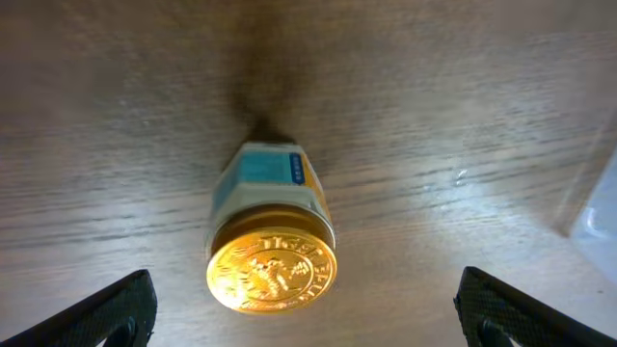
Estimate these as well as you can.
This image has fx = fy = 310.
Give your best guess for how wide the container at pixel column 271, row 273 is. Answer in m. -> Approx. 0.034 metres.
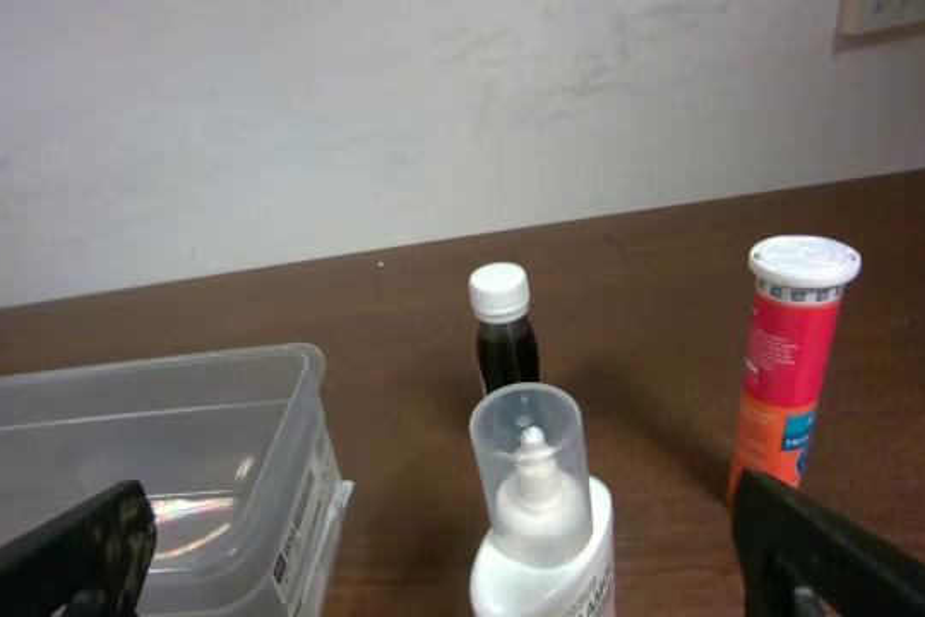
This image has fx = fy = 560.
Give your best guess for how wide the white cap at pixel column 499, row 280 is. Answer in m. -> Approx. 0.030 metres.
